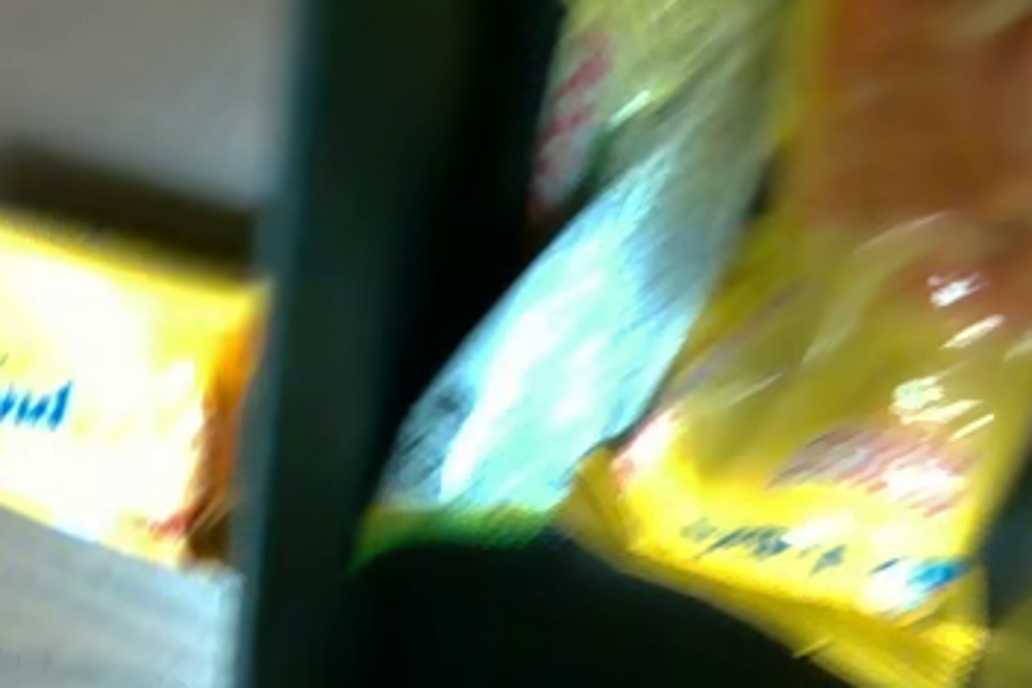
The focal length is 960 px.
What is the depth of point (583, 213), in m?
0.121
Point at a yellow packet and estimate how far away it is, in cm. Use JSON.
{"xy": [83, 336], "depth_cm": 14.9}
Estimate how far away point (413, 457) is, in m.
0.134
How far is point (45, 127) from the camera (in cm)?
16.4
